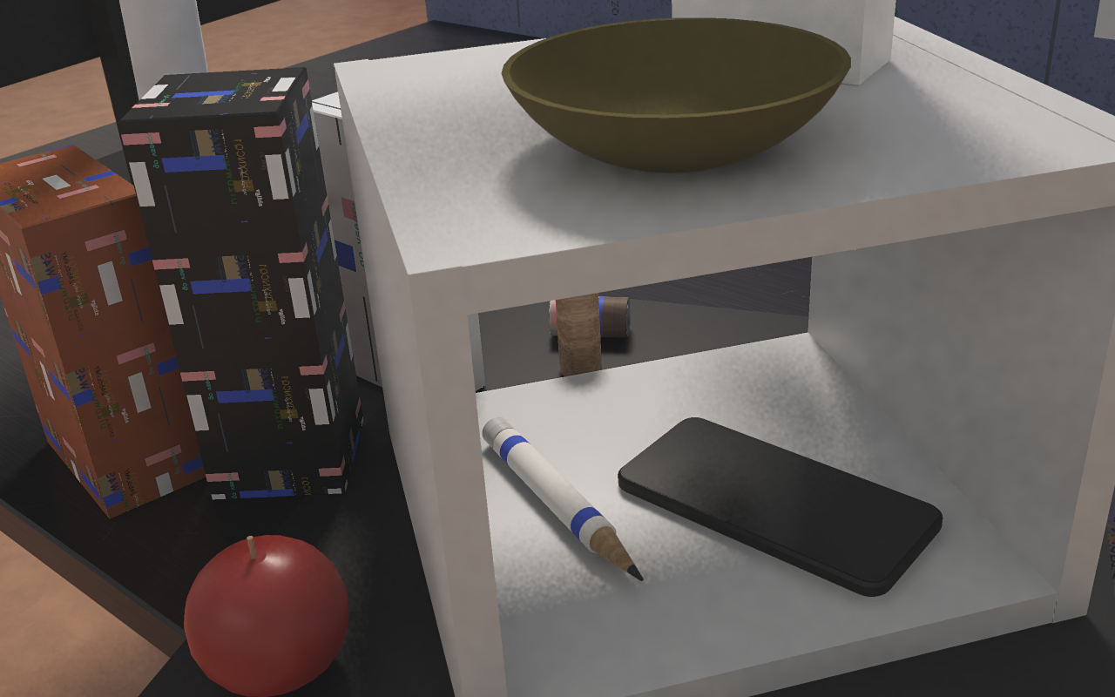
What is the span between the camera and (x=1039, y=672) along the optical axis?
49.1 cm

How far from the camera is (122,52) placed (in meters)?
0.96

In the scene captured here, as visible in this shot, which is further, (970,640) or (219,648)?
(970,640)

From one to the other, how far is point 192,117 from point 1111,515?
102.1 cm

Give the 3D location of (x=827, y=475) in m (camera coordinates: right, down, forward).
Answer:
(0.132, 0.062, 0.577)

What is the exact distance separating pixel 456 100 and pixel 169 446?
258 mm

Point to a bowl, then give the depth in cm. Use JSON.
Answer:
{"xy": [676, 84], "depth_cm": 47.9}

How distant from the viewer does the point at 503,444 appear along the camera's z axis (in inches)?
23.89

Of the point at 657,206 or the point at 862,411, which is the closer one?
the point at 657,206

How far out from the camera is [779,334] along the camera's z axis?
75.3cm

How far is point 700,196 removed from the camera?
40.1cm

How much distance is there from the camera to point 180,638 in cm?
54.6

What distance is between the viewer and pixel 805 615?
0.50m

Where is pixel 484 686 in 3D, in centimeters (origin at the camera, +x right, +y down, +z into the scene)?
(-2.8, 12.8, 44.7)

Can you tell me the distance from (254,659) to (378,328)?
0.18 meters

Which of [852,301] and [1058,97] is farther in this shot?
[852,301]

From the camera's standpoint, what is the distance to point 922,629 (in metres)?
0.50

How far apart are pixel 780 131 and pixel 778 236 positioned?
0.04m

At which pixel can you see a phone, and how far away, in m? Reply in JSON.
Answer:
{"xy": [784, 504], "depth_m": 0.558}
